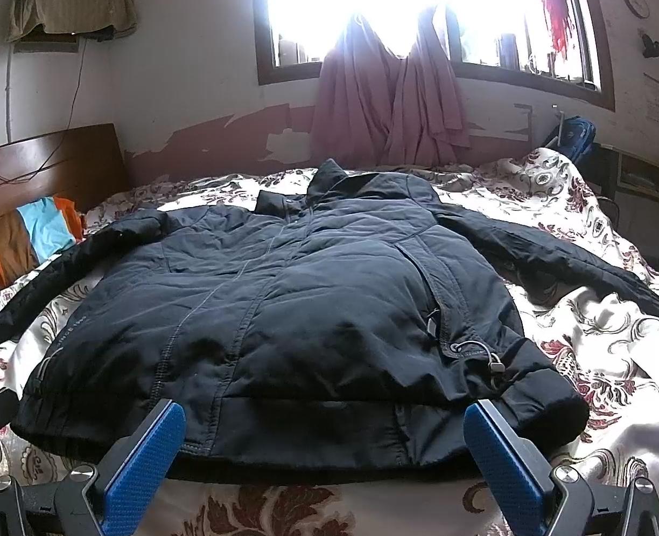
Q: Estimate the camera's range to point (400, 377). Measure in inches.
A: 6.4 inches or so.
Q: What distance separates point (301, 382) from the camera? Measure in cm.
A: Roughly 16.2 centimetres.
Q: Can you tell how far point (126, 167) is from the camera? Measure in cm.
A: 154.5 centimetres.
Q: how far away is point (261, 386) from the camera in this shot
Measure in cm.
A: Estimated at 16.1 centimetres.
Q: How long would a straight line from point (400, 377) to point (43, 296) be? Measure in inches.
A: About 18.0 inches apart.
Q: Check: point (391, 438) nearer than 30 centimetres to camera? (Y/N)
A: Y.
